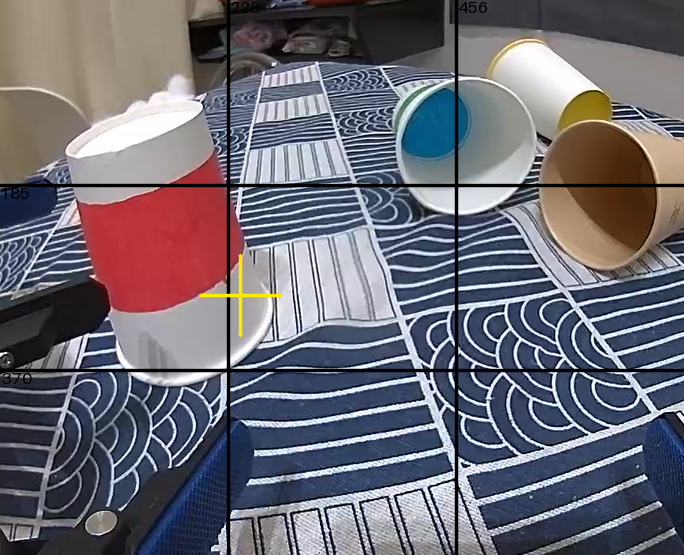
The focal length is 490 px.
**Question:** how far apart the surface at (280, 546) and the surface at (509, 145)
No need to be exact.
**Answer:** approximately 23 centimetres

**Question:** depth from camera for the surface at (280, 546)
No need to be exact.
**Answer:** approximately 12 centimetres

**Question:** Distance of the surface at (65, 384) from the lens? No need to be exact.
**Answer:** approximately 18 centimetres

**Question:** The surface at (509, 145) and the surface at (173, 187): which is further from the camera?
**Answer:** the surface at (509, 145)

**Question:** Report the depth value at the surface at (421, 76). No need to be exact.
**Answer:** approximately 51 centimetres

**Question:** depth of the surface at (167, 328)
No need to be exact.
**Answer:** approximately 17 centimetres

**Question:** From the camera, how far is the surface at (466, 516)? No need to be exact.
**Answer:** approximately 12 centimetres

